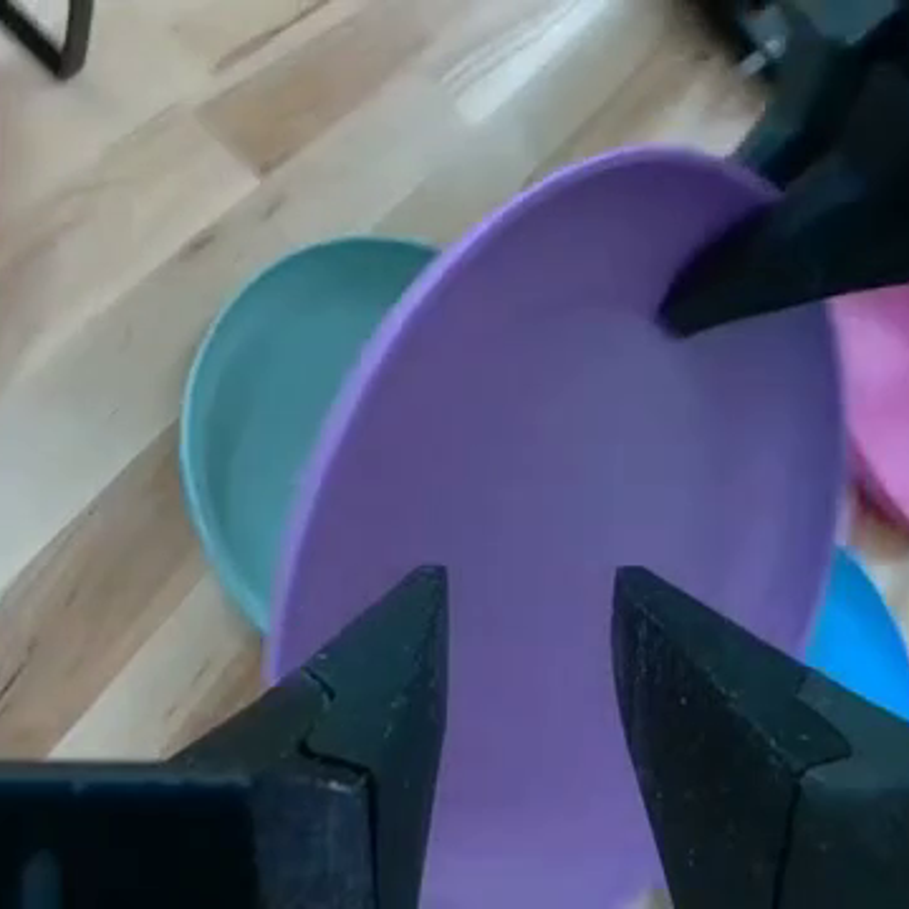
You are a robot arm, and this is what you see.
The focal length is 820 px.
Would the gripper have to move left or right to meet the plate at <589, 481>? Answer: Right.
What forward advance puts the fingertips level with the plate at <589, 481> (mm)? Answer: 104 mm.
